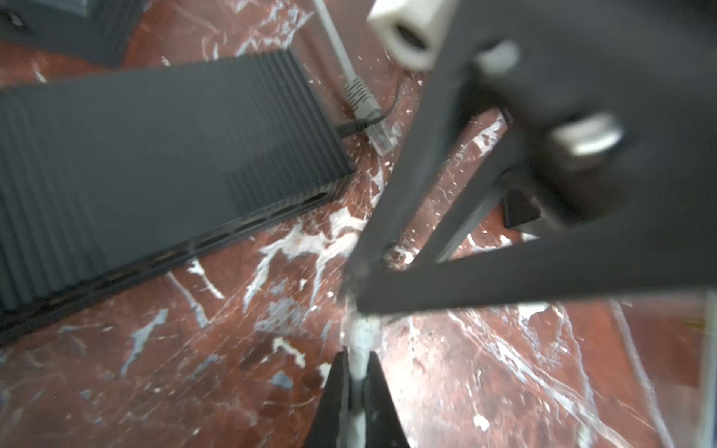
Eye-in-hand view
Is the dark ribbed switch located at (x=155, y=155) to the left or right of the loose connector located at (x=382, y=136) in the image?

left

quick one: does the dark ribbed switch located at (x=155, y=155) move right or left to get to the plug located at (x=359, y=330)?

right

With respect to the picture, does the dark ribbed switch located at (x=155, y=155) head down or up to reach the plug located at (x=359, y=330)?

down

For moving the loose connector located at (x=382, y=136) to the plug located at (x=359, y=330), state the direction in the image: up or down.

down

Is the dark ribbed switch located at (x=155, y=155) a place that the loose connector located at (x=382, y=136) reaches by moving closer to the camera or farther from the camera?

closer

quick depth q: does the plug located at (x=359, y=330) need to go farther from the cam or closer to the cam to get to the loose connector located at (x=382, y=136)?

farther

